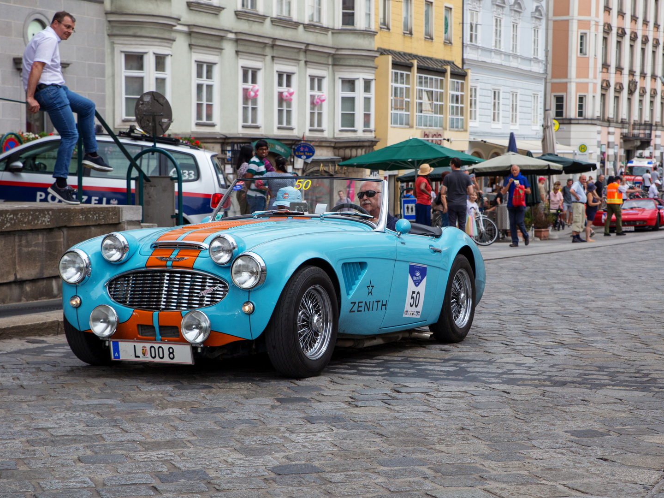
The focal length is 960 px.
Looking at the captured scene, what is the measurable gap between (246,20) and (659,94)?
172 feet

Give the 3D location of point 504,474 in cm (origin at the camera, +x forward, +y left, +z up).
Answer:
(430, -77, -101)

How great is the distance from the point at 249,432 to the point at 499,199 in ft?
71.1

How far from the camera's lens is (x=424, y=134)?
1630 inches

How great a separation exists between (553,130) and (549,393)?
29840 mm

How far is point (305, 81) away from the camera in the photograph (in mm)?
35305

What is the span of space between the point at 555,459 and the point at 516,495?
0.63 m

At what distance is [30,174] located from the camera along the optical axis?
12659mm

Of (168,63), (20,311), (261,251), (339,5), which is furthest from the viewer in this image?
(339,5)

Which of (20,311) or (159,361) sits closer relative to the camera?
(159,361)

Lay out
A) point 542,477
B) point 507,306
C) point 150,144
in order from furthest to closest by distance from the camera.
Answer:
point 150,144 → point 507,306 → point 542,477

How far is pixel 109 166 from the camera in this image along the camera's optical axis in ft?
43.2

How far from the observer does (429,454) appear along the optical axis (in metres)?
4.63

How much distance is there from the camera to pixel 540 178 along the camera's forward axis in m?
39.4

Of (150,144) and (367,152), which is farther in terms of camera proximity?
(367,152)

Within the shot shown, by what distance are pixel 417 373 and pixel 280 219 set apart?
1.62 meters

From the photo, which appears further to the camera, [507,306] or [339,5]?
[339,5]

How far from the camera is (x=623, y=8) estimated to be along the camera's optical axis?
66.7 meters

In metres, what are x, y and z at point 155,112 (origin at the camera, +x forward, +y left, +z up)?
(13.13, 2.42, 1.86)

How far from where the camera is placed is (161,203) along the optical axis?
12.3 m

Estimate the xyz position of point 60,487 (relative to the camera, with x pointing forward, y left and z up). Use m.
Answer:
(4.00, 1.13, -1.00)

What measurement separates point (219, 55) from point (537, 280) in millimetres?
19425

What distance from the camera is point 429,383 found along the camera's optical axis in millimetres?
6389
